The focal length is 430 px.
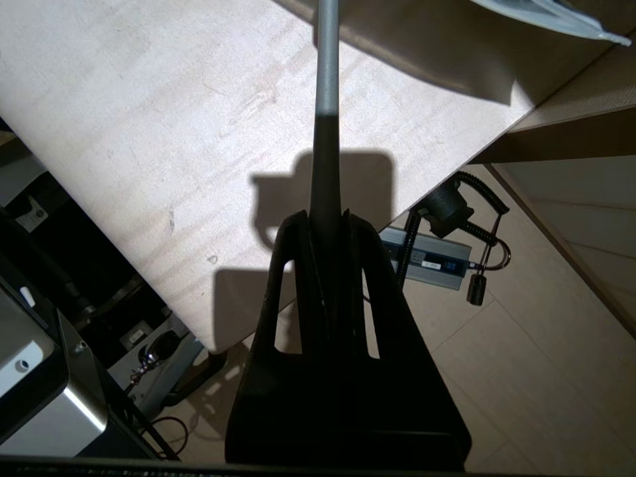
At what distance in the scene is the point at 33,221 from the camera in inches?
29.46

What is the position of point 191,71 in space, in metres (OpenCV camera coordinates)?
(-0.060, -0.079, 0.199)

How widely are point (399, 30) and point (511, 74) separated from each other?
57mm

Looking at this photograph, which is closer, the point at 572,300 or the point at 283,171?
the point at 283,171

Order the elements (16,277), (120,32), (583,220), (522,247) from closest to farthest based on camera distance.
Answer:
(120,32)
(16,277)
(583,220)
(522,247)

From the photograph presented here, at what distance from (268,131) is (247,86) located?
2.3 cm

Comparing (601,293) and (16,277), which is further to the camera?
(601,293)

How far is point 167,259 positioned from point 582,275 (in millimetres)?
1039

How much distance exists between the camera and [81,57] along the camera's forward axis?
0.643ft

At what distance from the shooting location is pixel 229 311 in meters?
0.218

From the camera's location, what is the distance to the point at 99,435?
36.8 cm

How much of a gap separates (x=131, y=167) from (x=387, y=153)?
0.125 meters

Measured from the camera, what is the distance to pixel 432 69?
205 mm

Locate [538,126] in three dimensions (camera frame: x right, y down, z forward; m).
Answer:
(0.091, -0.047, 0.185)

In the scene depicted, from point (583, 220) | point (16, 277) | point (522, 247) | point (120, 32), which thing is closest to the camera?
point (120, 32)

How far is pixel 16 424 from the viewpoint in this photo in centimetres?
36.1

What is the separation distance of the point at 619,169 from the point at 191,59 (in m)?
0.628

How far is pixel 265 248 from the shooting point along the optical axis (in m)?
0.214

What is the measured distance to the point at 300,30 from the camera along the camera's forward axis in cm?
19.9

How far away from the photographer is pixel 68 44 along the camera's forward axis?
19.5 cm

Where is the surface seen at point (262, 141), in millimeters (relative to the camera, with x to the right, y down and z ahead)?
(-27, -47, 206)

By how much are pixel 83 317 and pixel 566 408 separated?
108.5cm

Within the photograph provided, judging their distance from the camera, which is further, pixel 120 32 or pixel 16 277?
pixel 16 277
